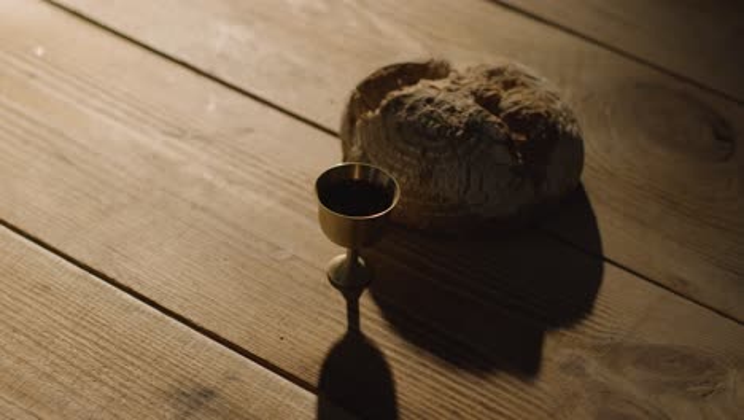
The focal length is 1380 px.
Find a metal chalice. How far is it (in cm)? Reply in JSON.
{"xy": [353, 217], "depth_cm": 115.6}
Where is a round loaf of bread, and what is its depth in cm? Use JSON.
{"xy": [465, 140], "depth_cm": 122.6}
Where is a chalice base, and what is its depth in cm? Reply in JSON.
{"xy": [348, 272], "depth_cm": 122.8}
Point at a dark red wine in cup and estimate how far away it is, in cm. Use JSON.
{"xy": [358, 198], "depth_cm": 118.5}
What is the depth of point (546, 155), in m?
1.258
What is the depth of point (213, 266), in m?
1.240
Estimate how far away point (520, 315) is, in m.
1.224
